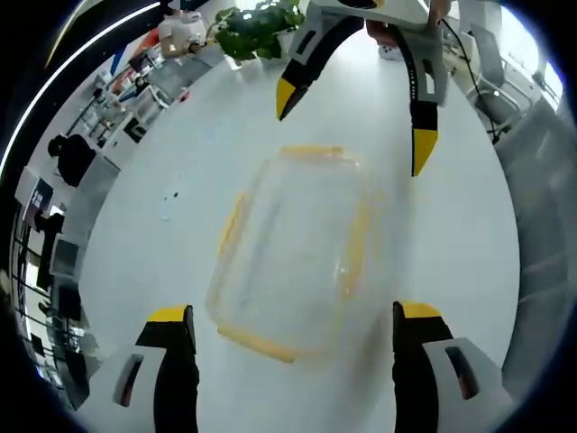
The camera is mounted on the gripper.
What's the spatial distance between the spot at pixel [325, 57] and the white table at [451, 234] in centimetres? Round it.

23 centimetres

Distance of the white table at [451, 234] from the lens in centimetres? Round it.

17 centimetres

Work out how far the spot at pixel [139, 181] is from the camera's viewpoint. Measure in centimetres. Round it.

44 centimetres

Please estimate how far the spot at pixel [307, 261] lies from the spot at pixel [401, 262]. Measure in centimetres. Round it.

10 centimetres

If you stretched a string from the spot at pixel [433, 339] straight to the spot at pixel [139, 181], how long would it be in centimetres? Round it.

68 centimetres

